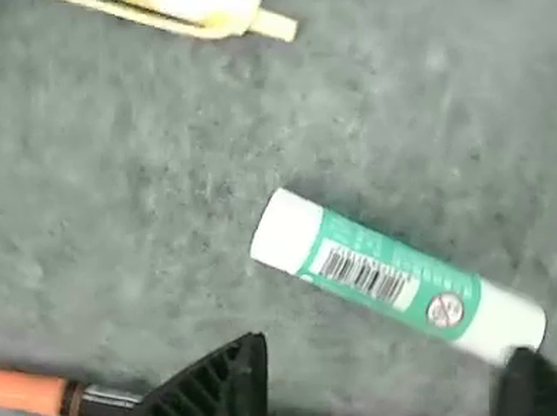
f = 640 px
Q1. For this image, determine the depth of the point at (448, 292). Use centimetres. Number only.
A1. 16.4

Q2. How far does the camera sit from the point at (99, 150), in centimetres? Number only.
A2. 17.4

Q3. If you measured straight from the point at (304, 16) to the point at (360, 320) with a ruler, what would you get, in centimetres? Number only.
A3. 8.5

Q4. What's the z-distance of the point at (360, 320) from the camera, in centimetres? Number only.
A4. 18.3

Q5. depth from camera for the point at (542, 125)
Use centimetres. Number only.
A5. 17.6

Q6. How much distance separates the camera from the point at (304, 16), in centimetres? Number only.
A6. 17.1

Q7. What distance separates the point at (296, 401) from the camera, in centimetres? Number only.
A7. 18.7

